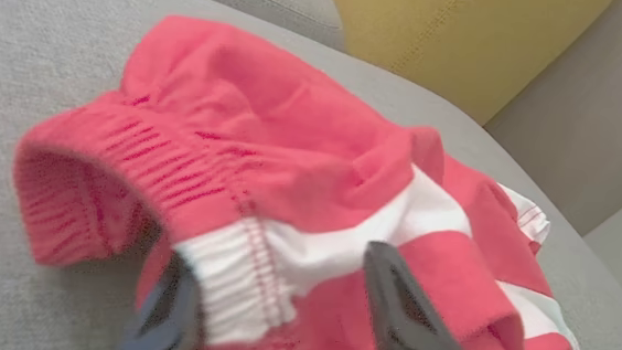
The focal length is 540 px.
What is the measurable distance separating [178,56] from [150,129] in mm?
27

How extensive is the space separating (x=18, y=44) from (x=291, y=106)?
121 millimetres

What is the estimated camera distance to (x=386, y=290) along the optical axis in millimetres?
92

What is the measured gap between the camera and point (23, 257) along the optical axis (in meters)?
0.14

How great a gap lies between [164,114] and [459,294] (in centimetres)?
8.5

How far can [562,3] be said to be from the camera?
76.3 cm

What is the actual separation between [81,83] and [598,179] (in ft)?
2.73

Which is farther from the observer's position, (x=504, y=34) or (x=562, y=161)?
(x=562, y=161)

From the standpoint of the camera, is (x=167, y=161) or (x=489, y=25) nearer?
(x=167, y=161)

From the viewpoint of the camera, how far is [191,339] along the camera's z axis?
0.278 ft

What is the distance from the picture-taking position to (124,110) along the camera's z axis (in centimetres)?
11.4

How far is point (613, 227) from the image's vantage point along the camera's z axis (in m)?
1.03

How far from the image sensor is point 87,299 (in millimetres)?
139

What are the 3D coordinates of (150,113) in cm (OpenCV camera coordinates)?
(-3.4, -1.3, 11.5)

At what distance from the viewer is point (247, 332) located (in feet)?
0.32

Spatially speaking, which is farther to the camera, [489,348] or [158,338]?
[489,348]

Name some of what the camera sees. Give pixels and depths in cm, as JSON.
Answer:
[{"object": "white waistband", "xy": [239, 272], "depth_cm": 10.0}]

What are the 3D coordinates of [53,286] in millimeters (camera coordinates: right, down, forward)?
(-67, 29, 136)
